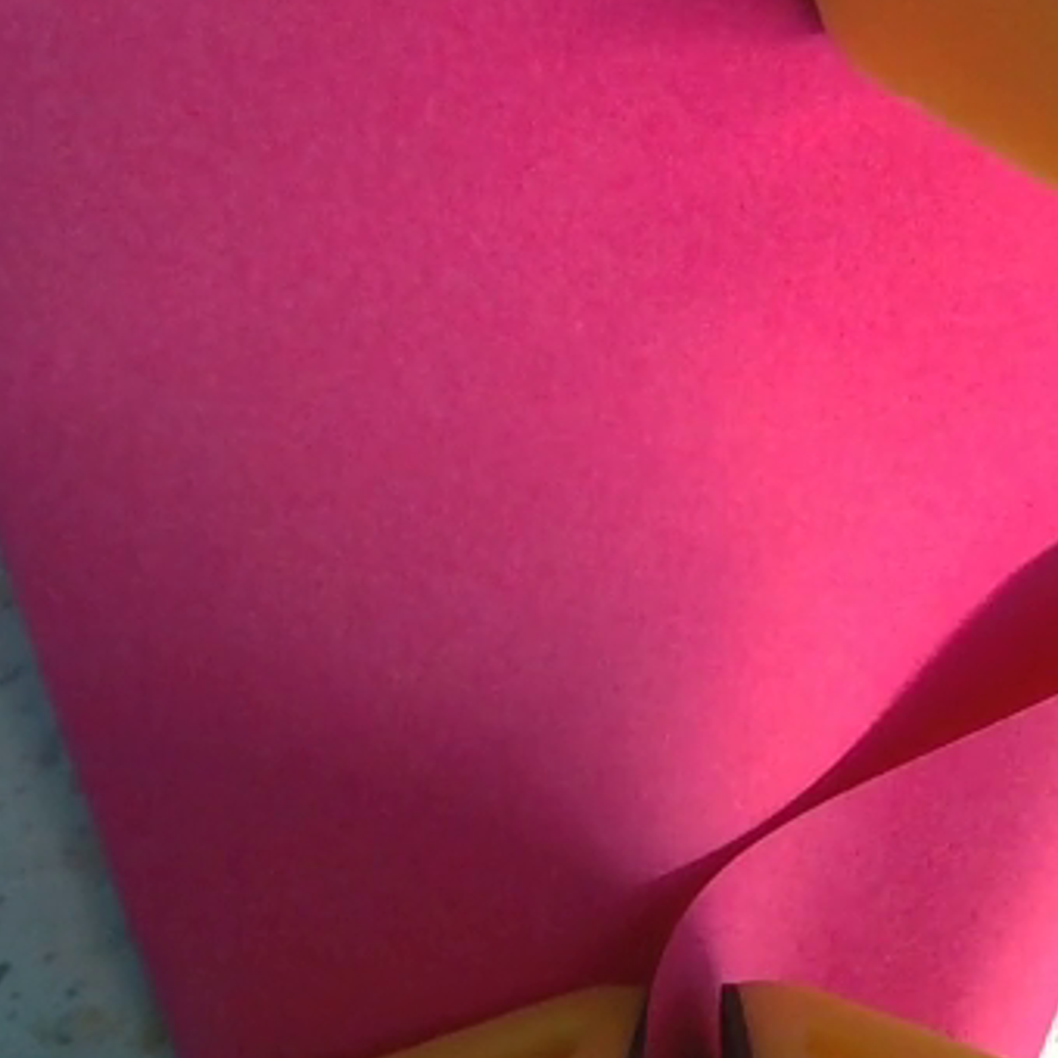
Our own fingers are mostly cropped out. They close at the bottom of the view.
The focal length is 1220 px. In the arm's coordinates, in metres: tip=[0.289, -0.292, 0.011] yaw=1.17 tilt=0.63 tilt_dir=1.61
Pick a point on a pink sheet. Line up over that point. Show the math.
Pink sheet: pixel (586, 486)
Spot straight below the gripper: (688, 1037)
Gap right in the picture ≈ -0.007 m
Gap up in the picture ≈ 0.043 m
Picture right, in the arm's axes = (cos(yaw), sin(yaw)) = (cos(1.17), sin(1.17)) = (0.390, 0.921)
Picture up, in the arm's axes = (-sin(yaw), cos(yaw)) = (-0.921, 0.390)
Move = gap right · picture right + gap up · picture up = -0.007 · (0.390, 0.921) + 0.043 · (-0.921, 0.390) = (-0.042, 0.010) m
New position = tip + move = (0.289, -0.292) + (-0.042, 0.010) = (0.247, -0.282) m
Length of the move = √((-0.042)² + 0.010²) = 0.043 m
Lined up already (within 0.02 m)? 0.043 ≥ 0.02, so no
